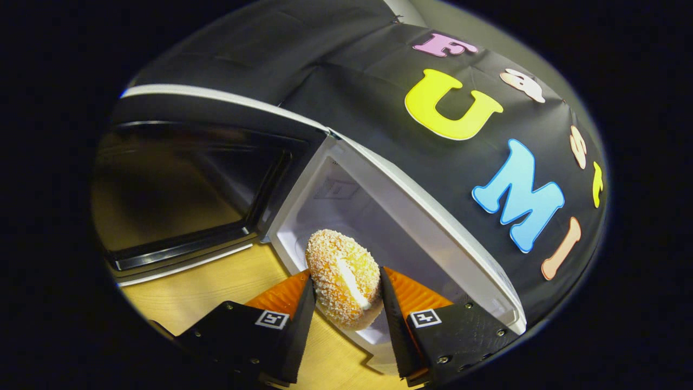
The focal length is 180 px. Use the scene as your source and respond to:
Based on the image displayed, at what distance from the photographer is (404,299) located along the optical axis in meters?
0.09

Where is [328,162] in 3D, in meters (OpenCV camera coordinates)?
(-0.023, -0.051, 0.210)

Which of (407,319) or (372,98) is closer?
(407,319)

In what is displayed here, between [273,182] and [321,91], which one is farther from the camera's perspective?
[321,91]

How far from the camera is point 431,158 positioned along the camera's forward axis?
0.50m

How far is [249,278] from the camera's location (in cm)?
19.6

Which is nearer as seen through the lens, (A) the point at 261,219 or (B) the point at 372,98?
(A) the point at 261,219

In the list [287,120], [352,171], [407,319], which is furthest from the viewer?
[352,171]

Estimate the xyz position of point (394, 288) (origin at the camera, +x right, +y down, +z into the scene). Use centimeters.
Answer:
(3.3, 7.0, 10.2)

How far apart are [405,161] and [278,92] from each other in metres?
0.66

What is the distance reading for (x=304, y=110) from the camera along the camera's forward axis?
67.2 centimetres

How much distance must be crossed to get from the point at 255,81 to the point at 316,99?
36.4cm

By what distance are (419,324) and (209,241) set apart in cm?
22.4

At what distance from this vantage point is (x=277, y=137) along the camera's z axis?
5.77 inches

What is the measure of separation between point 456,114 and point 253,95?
2.871 ft

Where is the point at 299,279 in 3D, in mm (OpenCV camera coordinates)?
(-36, 69, 115)

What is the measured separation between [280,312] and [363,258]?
0.08 metres

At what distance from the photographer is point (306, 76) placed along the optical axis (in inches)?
23.14

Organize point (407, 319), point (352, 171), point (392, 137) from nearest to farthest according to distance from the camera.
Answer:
point (407, 319) → point (352, 171) → point (392, 137)

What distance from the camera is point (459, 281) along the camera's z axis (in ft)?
0.39

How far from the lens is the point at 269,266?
234 mm

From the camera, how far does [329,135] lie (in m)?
0.20

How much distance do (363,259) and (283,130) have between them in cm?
14.6
